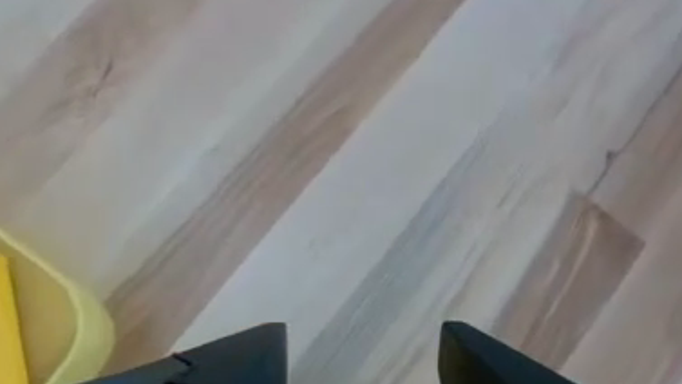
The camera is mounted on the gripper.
Operator: Could you check if the spot at (x=407, y=163) is closer to the camera than 20cm? (Y/N)
Robot: N.
Operator: The spot at (x=339, y=13) is how far from the camera? Tell me briefly.
Robot: Depth: 28.1cm.
Operator: How far is the spot at (x=111, y=24) from me, looking through this camera? Tell me briefly.
Robot: 27.0cm or so.
Operator: Tell me the distance between the camera and the spot at (x=498, y=243). Tell me briefly.
Robot: Roughly 25.7cm.
Operator: How far from the camera would you say the spot at (x=4, y=234) is? Tell me briefly.
Robot: Estimated at 23.9cm.
Operator: Checking: how far is the spot at (x=306, y=355) from my camera right now? Tell me briefly.
Robot: 23.7cm from the camera.
Operator: Compute the depth of the spot at (x=84, y=64) in camera coordinates. Tell me briefly.
Robot: That's 26.4cm.
